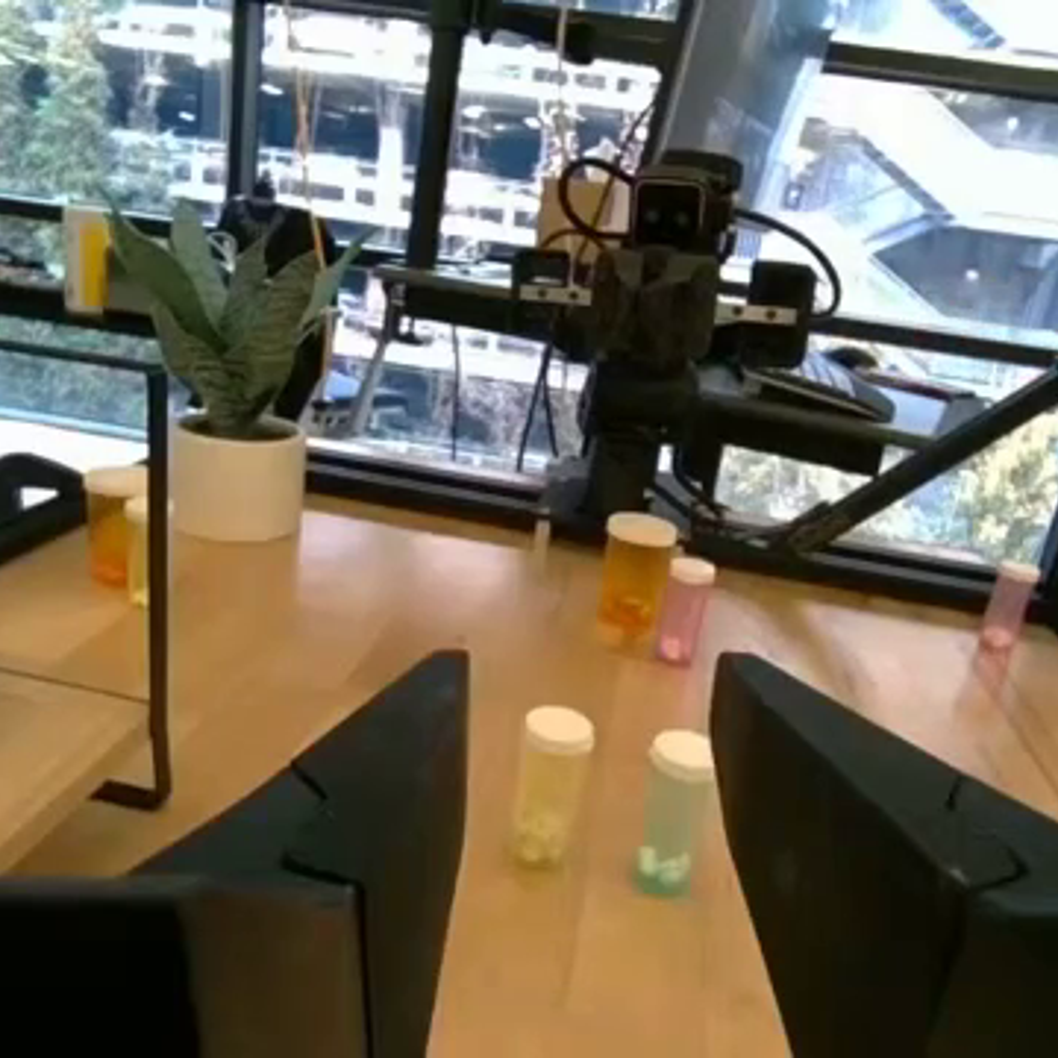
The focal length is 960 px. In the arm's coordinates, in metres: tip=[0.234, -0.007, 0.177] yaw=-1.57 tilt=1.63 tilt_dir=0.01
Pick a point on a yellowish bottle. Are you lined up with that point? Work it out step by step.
Yellowish bottle: at (556, 733)
Spot straight below the gripper: below the picture
Gap right in the picture ~ 0.029 m
Gap up in the picture ~ 0.231 m
Picture right, in the arm's axes = (cos(yaw), sin(yaw)) = (cos(-1.57), sin(-1.57)) = (0.001, -1.000)
Picture up, in the arm's axes = (-sin(yaw), cos(yaw)) = (1.000, 0.001)
Move = gap right * picture right + gap up * picture up = 0.029 * (0.001, -1.000) + 0.231 * (1.000, 0.001) = (0.231, -0.029) m
Target = tip + move = (0.234, -0.007) + (0.231, -0.029) = (0.465, -0.036) m
Length of the move = sqrt(0.231**2 + (-0.029)**2) = 0.233 m
Lined up (within 0.02 m)? 0.233 >= 0.02, so no
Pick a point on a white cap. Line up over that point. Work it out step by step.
White cap: at (683, 747)
Spot straight below the gripper: below the picture
Gap right in the picture ~ 0.078 m
Gap up in the picture ~ 0.230 m
Picture right, in the arm's axes = (cos(yaw), sin(yaw)) = (cos(-1.57), sin(-1.57)) = (0.001, -1.000)
Picture up, in the arm's axes = (-sin(yaw), cos(yaw)) = (1.000, 0.001)
Move = gap right * picture right + gap up * picture up = 0.078 * (0.001, -1.000) + 0.230 * (1.000, 0.001) = (0.230, -0.078) m
Target = tip + move = (0.234, -0.007) + (0.230, -0.078) = (0.464, -0.085) m
Length of the move = sqrt(0.230**2 + (-0.078)**2) = 0.243 m
Lined up already (within 0.02 m)? 0.243 >= 0.02, so no
